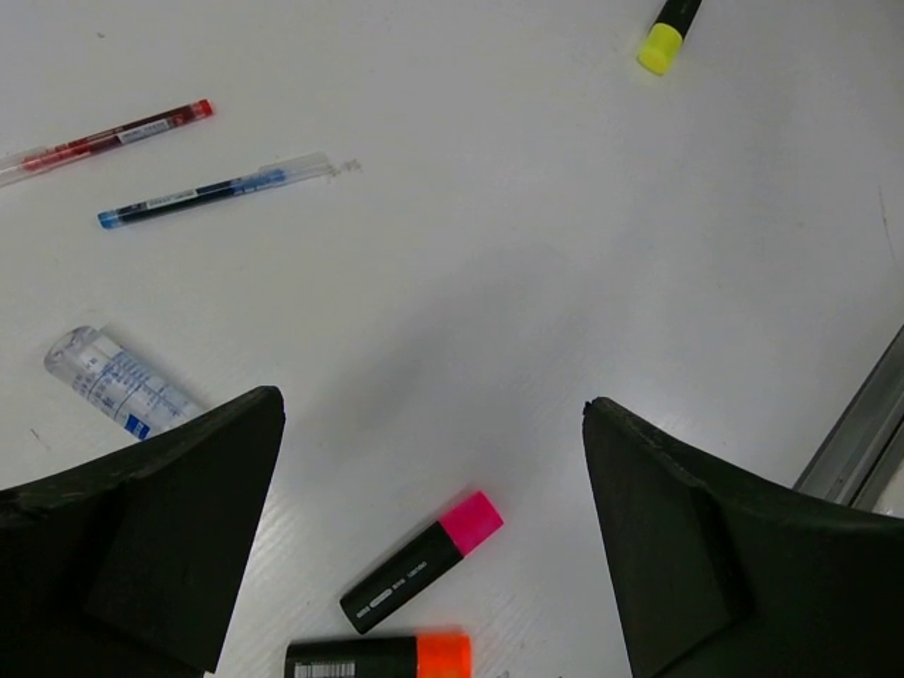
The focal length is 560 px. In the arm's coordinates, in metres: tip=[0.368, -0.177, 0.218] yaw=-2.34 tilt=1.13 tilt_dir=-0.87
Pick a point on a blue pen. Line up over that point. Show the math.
Blue pen: pixel (312, 165)
Spot straight below the gripper: (375, 445)
Error right in the picture ≈ -0.049 m
Error up in the picture ≈ 0.181 m
Picture right, in the arm's axes = (cos(yaw), sin(yaw)) = (cos(-2.34), sin(-2.34)) = (-0.696, -0.718)
Picture up, in the arm's axes = (-sin(yaw), cos(yaw)) = (0.718, -0.696)
Move = error right × picture right + error up × picture up = -0.049 × (-0.696, -0.718) + 0.181 × (0.718, -0.696) = (0.164, -0.091) m
New position = tip + move = (0.368, -0.177) + (0.164, -0.091) = (0.532, -0.268) m
Length of the move = √(0.164² + (-0.091)²) = 0.188 m
Lined up already (within 0.02 m)? 0.188 ≥ 0.02, so no
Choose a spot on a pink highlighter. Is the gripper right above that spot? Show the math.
Pink highlighter: pixel (441, 547)
Spot straight below the gripper: (375, 445)
Error right in the picture ≈ 0.040 m
Error up in the picture ≈ -0.059 m
Picture right, in the arm's axes = (cos(yaw), sin(yaw)) = (cos(-2.34), sin(-2.34)) = (-0.696, -0.718)
Picture up, in the arm's axes = (-sin(yaw), cos(yaw)) = (0.718, -0.696)
Move = error right × picture right + error up × picture up = 0.040 × (-0.696, -0.718) + (-0.059) × (0.718, -0.696) = (-0.070, 0.012) m
New position = tip + move = (0.368, -0.177) + (-0.070, 0.012) = (0.298, -0.165) m
Length of the move = √((-0.070)² + 0.012²) = 0.071 m
Lined up (within 0.02 m)? 0.071 ≥ 0.02, so no
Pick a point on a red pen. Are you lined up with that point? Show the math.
Red pen: pixel (36, 161)
Spot straight below the gripper: (375, 445)
Error right in the picture ≈ -0.210 m
Error up in the picture ≈ 0.164 m
Picture right, in the arm's axes = (cos(yaw), sin(yaw)) = (cos(-2.34), sin(-2.34)) = (-0.696, -0.718)
Picture up, in the arm's axes = (-sin(yaw), cos(yaw)) = (0.718, -0.696)
Move = error right × picture right + error up × picture up = -0.210 × (-0.696, -0.718) + 0.164 × (0.718, -0.696) = (0.264, 0.037) m
New position = tip + move = (0.368, -0.177) + (0.264, 0.037) = (0.632, -0.140) m
Length of the move = √(0.264² + 0.037²) = 0.267 m
Lined up (within 0.02 m)? 0.267 ≥ 0.02, so no
